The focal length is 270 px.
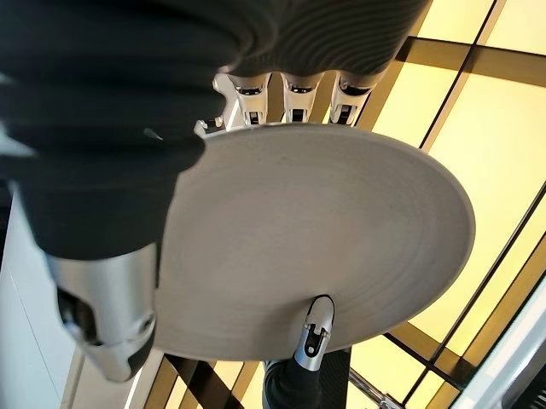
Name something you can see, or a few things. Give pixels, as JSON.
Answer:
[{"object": "plate", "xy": [316, 231]}]

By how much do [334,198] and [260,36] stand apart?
0.353 feet

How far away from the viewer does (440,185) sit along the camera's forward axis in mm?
137

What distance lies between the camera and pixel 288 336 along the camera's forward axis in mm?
228

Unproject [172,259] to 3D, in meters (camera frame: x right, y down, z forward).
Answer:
(-0.057, 0.028, 0.177)

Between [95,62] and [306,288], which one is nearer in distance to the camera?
[95,62]

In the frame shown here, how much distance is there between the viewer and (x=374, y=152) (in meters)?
0.123

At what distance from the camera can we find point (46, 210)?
0.055 meters

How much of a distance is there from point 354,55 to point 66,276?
0.100 m

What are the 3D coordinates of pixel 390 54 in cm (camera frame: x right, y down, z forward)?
(4.1, -5.2, 8.5)

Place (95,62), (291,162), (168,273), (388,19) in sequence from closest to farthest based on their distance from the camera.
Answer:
1. (95,62)
2. (388,19)
3. (291,162)
4. (168,273)

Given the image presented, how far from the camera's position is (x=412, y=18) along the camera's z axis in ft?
0.236

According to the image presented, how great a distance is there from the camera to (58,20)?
0.136 feet

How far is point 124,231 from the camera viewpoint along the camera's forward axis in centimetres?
6.1

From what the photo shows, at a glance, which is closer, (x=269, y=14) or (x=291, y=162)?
(x=269, y=14)

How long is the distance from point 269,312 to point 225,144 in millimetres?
157

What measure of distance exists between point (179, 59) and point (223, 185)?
90 mm

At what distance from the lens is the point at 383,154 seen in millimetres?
124
